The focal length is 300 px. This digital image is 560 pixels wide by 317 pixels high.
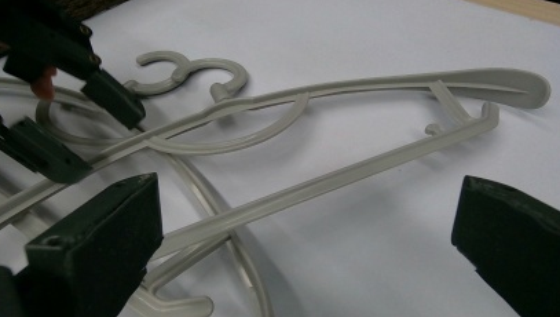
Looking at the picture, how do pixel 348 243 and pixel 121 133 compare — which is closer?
pixel 348 243

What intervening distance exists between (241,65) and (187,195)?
0.456 feet

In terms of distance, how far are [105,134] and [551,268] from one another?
269 millimetres

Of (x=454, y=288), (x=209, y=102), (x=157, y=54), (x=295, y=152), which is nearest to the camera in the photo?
(x=454, y=288)

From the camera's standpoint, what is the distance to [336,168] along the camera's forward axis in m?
0.21

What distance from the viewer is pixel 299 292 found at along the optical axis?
0.16m

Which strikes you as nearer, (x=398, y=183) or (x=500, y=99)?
(x=398, y=183)

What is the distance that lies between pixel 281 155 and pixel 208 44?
16.3cm

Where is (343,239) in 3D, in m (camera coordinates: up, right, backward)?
(-0.048, 0.038, -0.180)

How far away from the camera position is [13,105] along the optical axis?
0.871 feet

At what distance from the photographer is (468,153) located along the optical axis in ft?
0.69

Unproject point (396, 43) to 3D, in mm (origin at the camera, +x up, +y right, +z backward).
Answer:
(112, 114, -292)

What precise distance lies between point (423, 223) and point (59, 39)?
0.25 meters

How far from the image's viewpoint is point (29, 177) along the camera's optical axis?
218 mm

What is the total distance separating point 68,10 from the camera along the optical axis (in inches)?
12.96

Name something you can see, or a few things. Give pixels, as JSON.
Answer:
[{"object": "long hanger", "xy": [369, 83]}]

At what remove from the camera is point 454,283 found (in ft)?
0.53

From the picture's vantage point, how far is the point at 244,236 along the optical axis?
0.603 ft
